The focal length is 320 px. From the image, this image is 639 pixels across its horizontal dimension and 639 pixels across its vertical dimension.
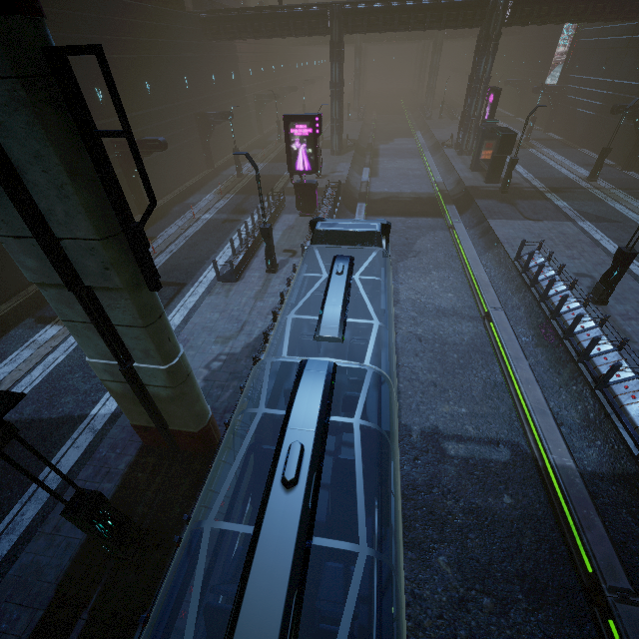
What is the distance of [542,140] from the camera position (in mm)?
38156

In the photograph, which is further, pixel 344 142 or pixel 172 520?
pixel 344 142

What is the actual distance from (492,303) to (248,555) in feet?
48.7

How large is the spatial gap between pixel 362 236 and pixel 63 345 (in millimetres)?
12615

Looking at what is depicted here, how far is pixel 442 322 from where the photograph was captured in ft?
48.8

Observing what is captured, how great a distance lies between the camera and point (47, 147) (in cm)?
413

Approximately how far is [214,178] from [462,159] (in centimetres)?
2498

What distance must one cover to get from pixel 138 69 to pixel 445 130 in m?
38.8

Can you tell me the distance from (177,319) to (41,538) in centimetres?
818

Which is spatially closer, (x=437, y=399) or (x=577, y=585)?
(x=577, y=585)

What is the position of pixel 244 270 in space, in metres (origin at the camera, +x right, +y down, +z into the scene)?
(-4.00, -2.62, 16.95)

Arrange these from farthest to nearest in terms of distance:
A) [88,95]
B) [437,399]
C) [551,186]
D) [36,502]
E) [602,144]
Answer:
[602,144]
[551,186]
[88,95]
[437,399]
[36,502]

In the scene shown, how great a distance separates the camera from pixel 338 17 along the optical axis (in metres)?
28.4

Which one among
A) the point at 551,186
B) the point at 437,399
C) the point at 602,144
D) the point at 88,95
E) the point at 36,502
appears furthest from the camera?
the point at 602,144

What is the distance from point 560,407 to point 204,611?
474 inches

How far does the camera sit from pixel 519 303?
15.0m

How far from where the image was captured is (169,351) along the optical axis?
677 cm

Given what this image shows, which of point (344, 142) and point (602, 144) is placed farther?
point (344, 142)

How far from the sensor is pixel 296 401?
429cm

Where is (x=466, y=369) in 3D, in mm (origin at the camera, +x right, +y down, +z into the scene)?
(5827, 1995, 12641)

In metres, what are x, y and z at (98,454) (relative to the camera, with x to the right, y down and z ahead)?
(-6.39, 3.91, 9.23)

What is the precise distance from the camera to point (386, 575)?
3393 mm

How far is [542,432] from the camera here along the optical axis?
9695 millimetres
